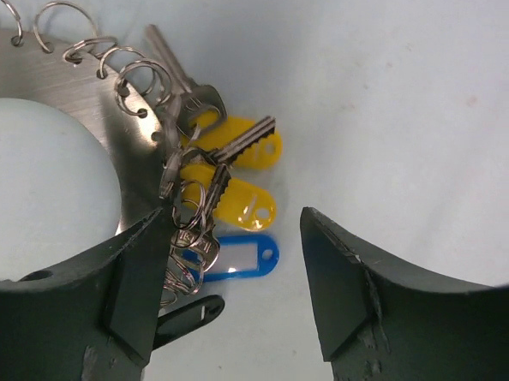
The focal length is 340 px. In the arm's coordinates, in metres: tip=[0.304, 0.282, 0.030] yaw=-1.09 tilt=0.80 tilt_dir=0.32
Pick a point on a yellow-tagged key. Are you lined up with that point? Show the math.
Yellow-tagged key: pixel (247, 205)
Where the gripper would land if it went straight down: (232, 210)
Error right in the picture: about 0.008 m
Error up in the picture: about 0.002 m
Picture right, in the arm's axes = (cos(yaw), sin(yaw)) = (cos(-1.09), sin(-1.09)) = (0.462, -0.887)
Picture up, in the arm's axes = (-sin(yaw), cos(yaw)) = (0.887, 0.462)
Move = error right * picture right + error up * picture up = 0.008 * (0.462, -0.887) + 0.002 * (0.887, 0.462) = (0.005, -0.006) m
Target = tip + move = (0.304, 0.282) + (0.005, -0.006) = (0.309, 0.276) m
Length of the move = sqrt(0.005^2 + (-0.006)^2) = 0.008 m
Lined up (within 0.02 m)? 0.008 < 0.02, so yes
